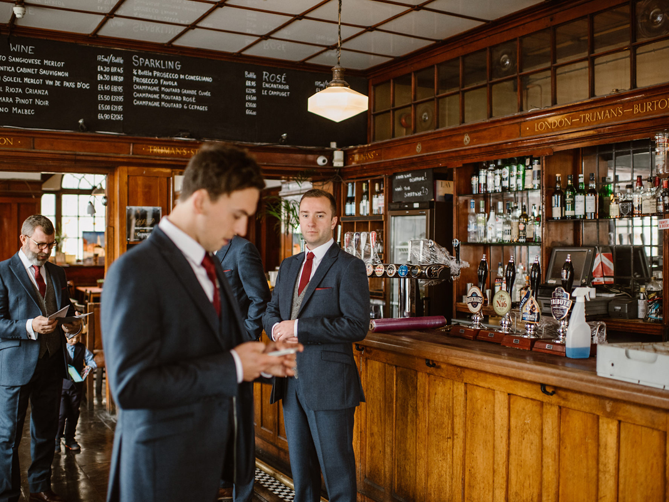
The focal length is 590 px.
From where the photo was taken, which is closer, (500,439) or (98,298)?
(500,439)

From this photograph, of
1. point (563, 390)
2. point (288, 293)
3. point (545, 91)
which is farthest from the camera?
point (545, 91)

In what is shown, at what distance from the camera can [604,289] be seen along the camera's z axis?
4749 millimetres

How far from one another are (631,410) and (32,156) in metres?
5.53

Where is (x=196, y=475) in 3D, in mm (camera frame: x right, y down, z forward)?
(-369, 600, 1582)

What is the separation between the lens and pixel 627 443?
218 cm

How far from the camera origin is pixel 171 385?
147 centimetres

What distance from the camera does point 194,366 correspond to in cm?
151

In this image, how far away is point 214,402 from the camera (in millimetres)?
1621

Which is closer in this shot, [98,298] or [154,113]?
[154,113]

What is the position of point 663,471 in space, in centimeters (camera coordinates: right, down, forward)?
(116, 78, 207)

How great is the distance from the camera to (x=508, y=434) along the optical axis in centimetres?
261

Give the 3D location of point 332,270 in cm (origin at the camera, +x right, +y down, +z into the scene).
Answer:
(-1, 9, 270)

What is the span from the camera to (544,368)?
2.43 meters

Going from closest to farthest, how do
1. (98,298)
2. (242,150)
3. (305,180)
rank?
(242,150), (305,180), (98,298)

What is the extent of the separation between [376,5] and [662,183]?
262 cm

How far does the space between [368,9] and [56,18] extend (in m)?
2.71

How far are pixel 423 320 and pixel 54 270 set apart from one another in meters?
2.28

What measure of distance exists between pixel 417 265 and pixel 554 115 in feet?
7.57

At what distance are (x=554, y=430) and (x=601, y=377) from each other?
1.10 ft

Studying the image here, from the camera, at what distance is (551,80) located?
16.4 ft

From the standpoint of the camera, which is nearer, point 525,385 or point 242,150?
point 242,150

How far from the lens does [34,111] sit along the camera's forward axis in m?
5.40
